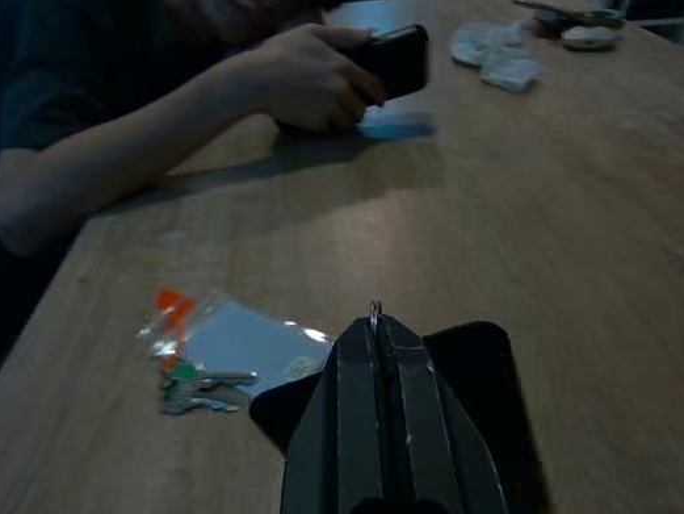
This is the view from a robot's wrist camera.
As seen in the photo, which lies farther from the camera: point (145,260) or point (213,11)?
point (213,11)

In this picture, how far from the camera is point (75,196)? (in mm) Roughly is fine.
469 mm

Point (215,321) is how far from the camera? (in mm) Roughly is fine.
348 mm

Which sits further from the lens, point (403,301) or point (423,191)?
point (423,191)

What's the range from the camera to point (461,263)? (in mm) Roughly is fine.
380 mm

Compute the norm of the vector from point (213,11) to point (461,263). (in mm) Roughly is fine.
492 mm

